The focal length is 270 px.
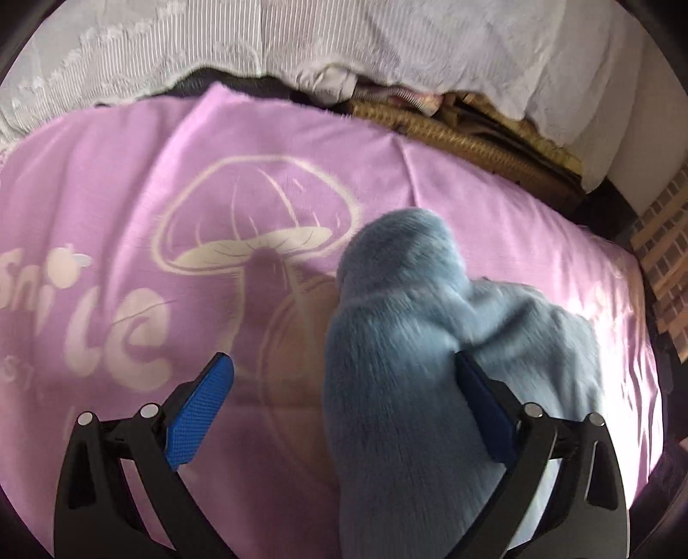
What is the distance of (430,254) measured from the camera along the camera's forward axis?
120 mm

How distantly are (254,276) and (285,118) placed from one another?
198 millimetres

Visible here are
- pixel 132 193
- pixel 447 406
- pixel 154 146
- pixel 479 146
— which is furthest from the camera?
pixel 479 146

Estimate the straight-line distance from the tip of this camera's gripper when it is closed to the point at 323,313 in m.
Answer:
0.040

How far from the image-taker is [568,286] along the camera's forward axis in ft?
0.760

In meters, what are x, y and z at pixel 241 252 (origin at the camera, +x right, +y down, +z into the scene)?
(-0.069, -0.021, 0.174)

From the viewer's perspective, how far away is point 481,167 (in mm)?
437

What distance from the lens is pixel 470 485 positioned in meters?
0.066

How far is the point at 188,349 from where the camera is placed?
0.437ft

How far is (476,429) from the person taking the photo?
0.084m

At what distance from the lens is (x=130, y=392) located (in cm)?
10.7

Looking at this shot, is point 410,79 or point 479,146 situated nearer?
point 410,79

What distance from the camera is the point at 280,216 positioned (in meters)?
0.197

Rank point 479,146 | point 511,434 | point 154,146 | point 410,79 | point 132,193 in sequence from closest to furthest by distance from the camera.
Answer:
1. point 511,434
2. point 132,193
3. point 154,146
4. point 410,79
5. point 479,146

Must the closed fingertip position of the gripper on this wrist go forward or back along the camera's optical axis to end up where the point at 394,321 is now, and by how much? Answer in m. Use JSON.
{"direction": "back", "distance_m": 0.027}

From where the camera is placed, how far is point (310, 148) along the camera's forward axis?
0.746 ft

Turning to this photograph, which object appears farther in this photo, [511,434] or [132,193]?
[132,193]

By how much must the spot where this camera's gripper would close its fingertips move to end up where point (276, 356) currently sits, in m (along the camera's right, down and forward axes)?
(-0.037, 0.008, 0.015)

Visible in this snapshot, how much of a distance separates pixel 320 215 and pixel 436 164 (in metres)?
0.149

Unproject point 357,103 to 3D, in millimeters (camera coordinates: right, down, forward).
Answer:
(26, -292, 361)

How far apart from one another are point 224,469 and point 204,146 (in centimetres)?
26.4

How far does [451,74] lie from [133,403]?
533 millimetres

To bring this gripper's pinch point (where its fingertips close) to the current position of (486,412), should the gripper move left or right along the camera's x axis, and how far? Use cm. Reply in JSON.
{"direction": "right", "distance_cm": 5.5}

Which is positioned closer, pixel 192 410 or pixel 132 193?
pixel 192 410

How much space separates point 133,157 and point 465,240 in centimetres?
33.4

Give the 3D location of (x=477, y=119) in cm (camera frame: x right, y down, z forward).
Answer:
(25.3, -30.4, 37.8)

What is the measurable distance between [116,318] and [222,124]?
220mm
